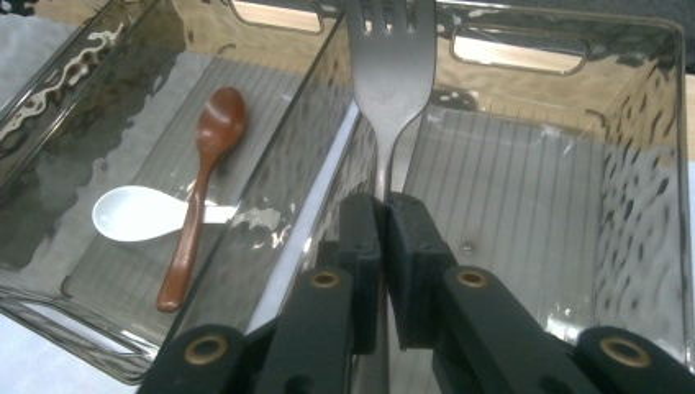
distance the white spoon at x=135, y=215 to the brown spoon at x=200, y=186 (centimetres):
5
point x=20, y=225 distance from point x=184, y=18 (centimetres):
20
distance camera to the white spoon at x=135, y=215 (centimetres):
26
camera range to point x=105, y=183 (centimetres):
27
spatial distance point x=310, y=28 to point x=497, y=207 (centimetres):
20
